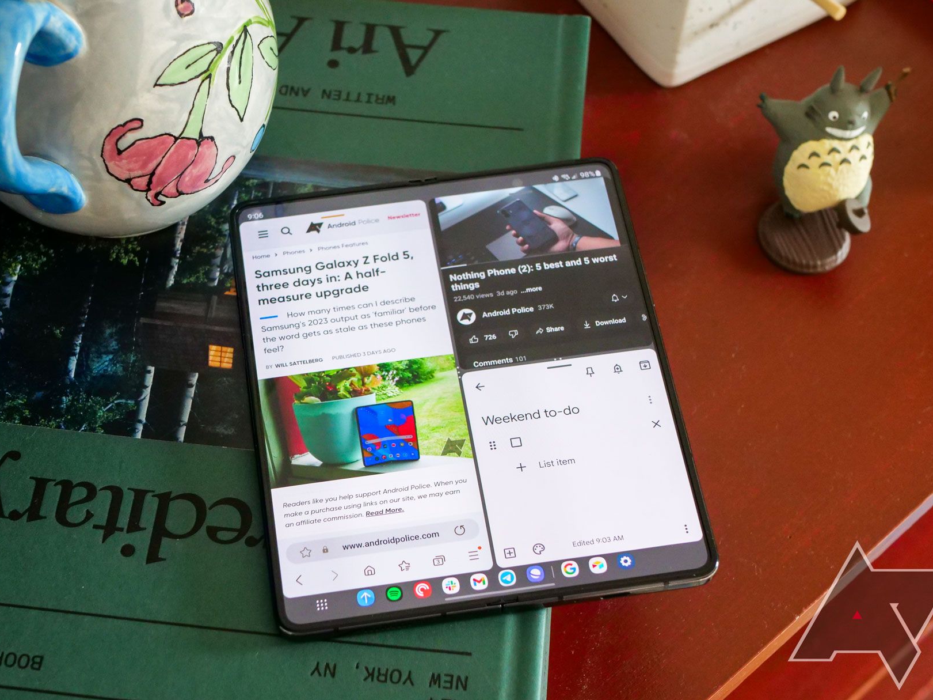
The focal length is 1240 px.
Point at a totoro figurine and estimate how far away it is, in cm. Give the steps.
Pixel: (822, 171)
Edges: (795, 271), (843, 68)
Apparent span = √((843 - 795)² + (271 - 68)²) = 209 px
Actual span ≈ 7.2 cm
Depth = focal length · actual span / apparent span = 1240 · 7.2 / 209 = 42.7 cm
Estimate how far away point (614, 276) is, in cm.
42.4
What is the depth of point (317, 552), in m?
0.392
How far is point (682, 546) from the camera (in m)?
0.394
